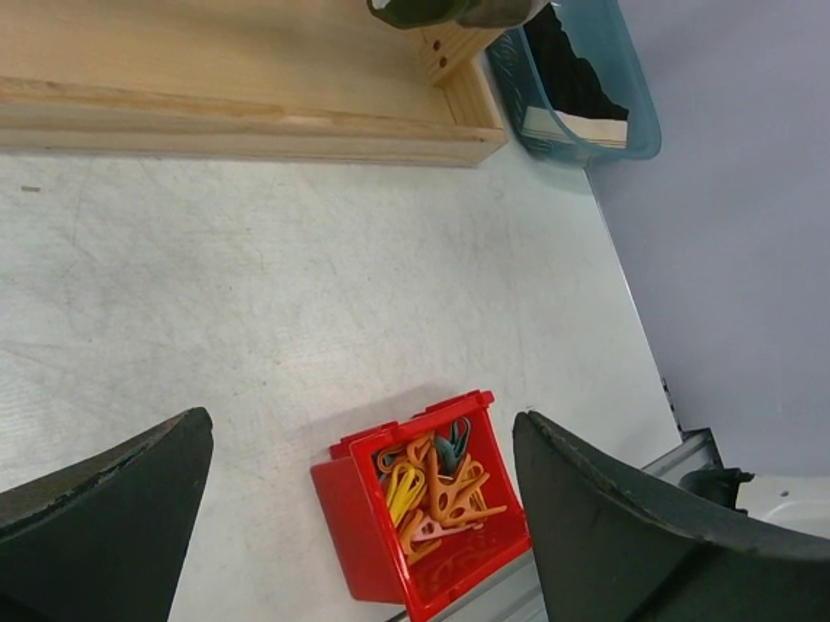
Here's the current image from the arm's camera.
### how far in front of the tool tip is the red bin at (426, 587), along the approach
1.6 inches.

### In which direction and by how much should the end effector translate sideways to align with the red bin?
Right by 1.3 inches.

